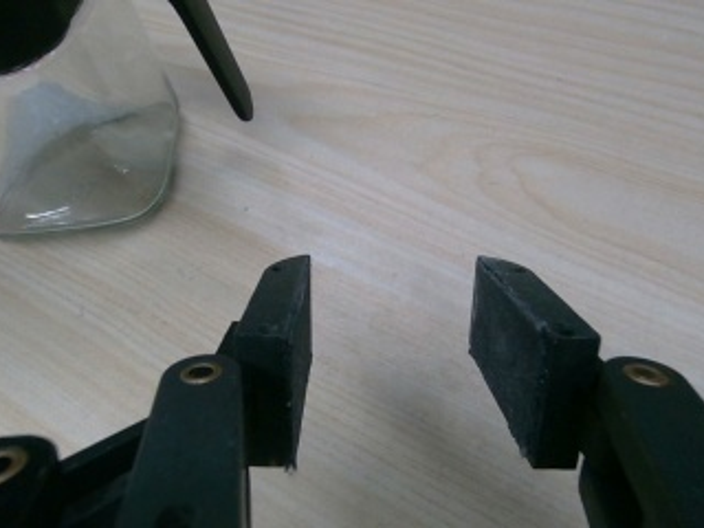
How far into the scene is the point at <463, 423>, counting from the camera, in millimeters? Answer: Roughly 127 millimeters from the viewpoint.
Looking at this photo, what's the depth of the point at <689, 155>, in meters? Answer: Somewhere near 0.17 meters.
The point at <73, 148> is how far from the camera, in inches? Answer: Around 8 inches.
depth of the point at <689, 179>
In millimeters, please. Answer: Roughly 163 millimeters from the viewpoint.
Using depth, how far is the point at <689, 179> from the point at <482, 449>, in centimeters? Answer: Straight line: 12 centimeters.
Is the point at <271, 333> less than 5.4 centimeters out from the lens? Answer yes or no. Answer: No
